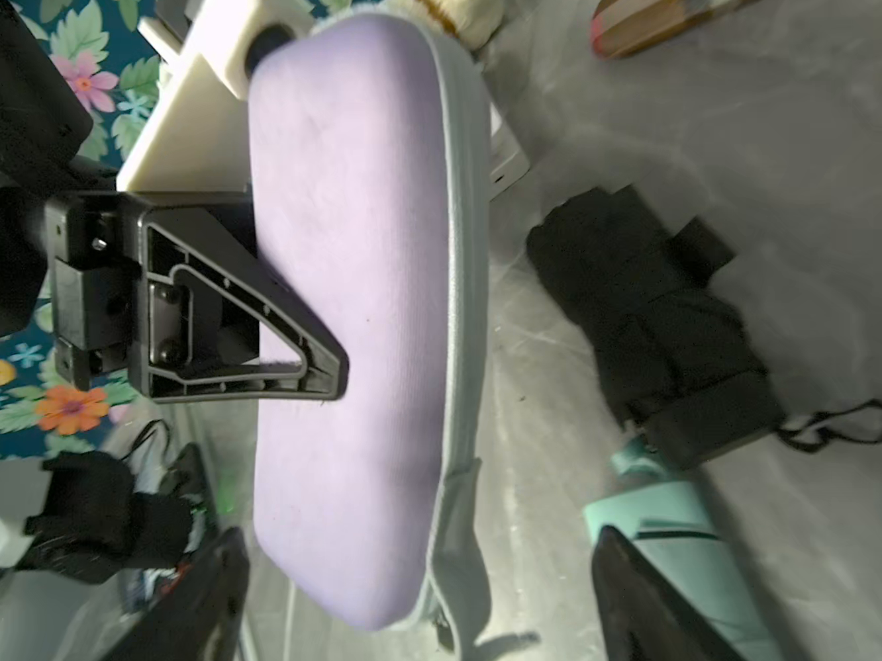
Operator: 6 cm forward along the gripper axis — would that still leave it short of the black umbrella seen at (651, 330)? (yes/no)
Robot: Yes
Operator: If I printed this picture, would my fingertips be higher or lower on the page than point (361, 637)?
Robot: Higher
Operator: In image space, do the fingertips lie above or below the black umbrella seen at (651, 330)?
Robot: Below
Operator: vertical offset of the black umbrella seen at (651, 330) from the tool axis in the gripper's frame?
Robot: 2.8 cm down
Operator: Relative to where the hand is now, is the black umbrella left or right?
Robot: Right
